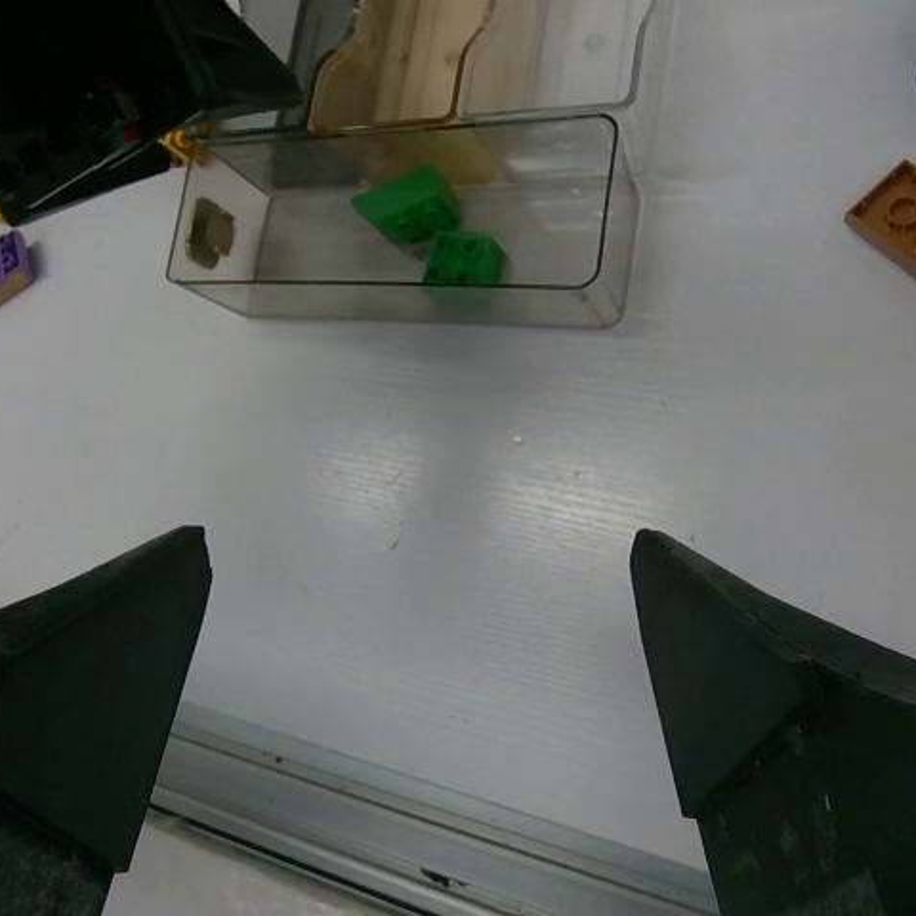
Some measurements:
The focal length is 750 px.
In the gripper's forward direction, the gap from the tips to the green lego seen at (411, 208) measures 25.6 cm.
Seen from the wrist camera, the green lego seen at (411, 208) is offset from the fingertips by 1.4 cm left.
